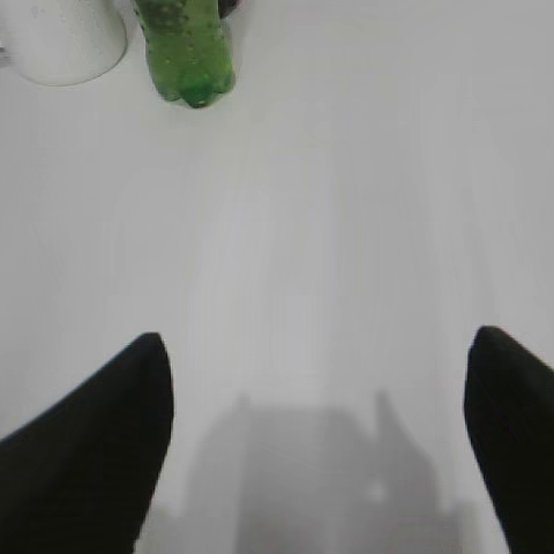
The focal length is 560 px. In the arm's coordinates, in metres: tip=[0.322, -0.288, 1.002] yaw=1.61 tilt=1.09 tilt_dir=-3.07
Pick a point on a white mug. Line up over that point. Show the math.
White mug: at (59, 40)
Spot straight below the gripper: (336, 542)
Offset right in the picture ≈ -0.188 m
Offset up in the picture ≈ 0.323 m
Picture right, in the arm's axes = (cos(yaw), sin(yaw)) = (cos(1.61), sin(1.61)) = (-0.039, 0.999)
Picture up, in the arm's axes = (-sin(yaw), cos(yaw)) = (-0.999, -0.039)
Move = offset right × picture right + offset up × picture up = -0.188 × (-0.039, 0.999) + 0.323 × (-0.999, -0.039) = (-0.315, -0.200) m
Target = tip + move = (0.322, -0.288) + (-0.315, -0.200) = (0.007, -0.488) m
Length of the move = √((-0.315)² + (-0.200)²) = 0.373 m
Lined up before moving (within 0.02 m)? 0.373 ≥ 0.02, so no
